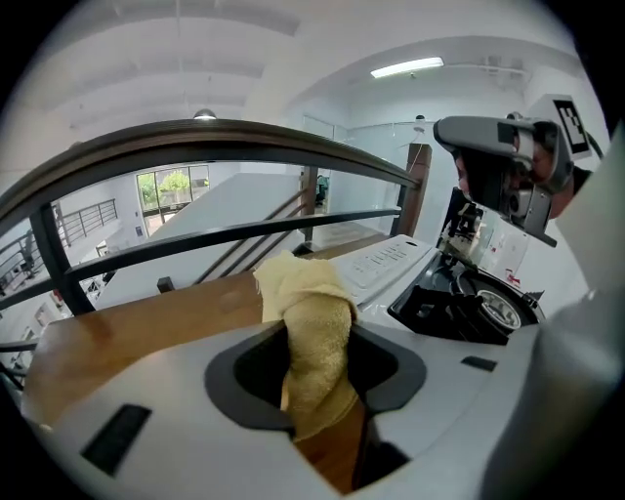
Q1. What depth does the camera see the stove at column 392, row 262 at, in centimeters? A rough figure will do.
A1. 18 cm.

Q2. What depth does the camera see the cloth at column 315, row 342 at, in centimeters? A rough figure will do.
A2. 9 cm.

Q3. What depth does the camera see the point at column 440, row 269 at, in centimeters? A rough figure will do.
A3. 17 cm.

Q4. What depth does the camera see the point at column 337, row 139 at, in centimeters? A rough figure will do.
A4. 319 cm.

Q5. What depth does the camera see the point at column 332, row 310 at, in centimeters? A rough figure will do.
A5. 9 cm.

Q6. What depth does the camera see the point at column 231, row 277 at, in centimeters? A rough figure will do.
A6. 26 cm.

